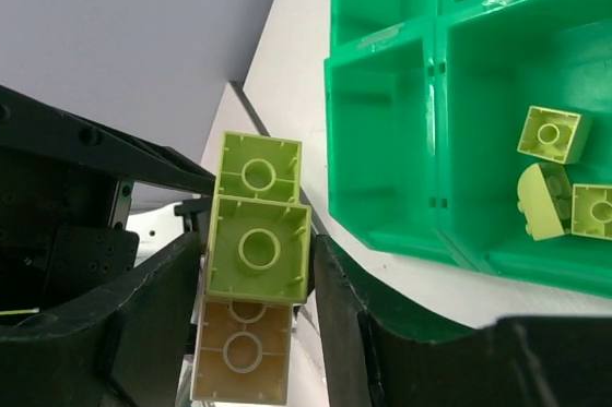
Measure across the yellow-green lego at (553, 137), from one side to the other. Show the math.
Actual span ≈ 3.2 cm
Opposite edges: (547, 160), (561, 111)
Apparent span = √((561 - 547)² + (160 - 111)²) = 51 px
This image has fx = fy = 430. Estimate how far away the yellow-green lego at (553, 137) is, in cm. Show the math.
Depth = focal length × actual span / apparent span = 430 × 3.2 / 51 = 27.0 cm
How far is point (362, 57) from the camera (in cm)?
34.4
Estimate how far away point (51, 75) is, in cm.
63.5
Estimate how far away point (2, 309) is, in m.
0.19
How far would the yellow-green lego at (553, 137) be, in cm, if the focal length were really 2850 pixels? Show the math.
Depth = focal length × actual span / apparent span = 2850 × 3.2 / 51 = 178.8 cm
